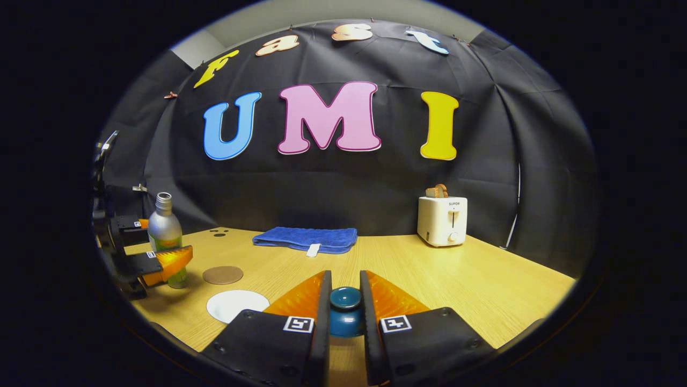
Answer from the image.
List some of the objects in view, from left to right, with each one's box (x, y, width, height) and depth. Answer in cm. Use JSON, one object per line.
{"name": "brown round coaster", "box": [202, 266, 41, 18], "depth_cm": 27.4}
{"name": "blue letter", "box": [203, 92, 58, 68], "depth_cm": 56.2}
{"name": "blue towel", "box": [253, 227, 104, 27], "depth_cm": 53.5}
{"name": "pink letter", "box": [278, 82, 103, 72], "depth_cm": 53.0}
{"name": "white toaster", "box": [417, 197, 50, 50], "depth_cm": 44.2}
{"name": "yellow letter", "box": [420, 91, 38, 69], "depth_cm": 54.5}

